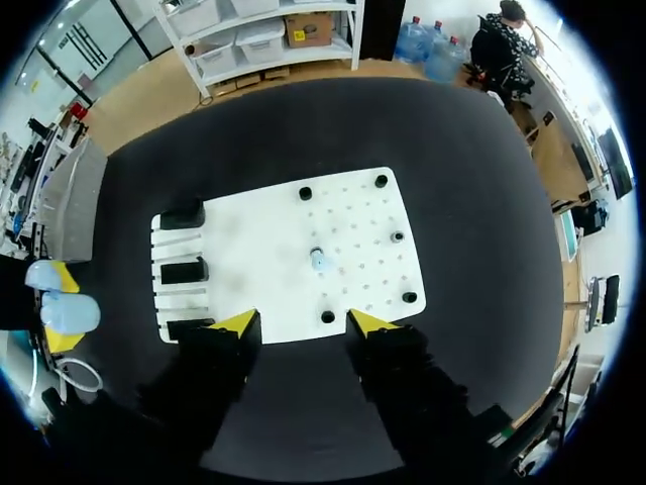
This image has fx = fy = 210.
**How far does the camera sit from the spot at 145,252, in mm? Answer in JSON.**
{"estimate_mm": 220}

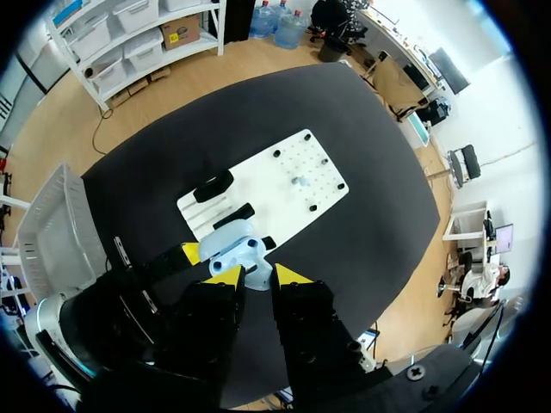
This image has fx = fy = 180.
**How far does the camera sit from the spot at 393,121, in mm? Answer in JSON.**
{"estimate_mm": 445}

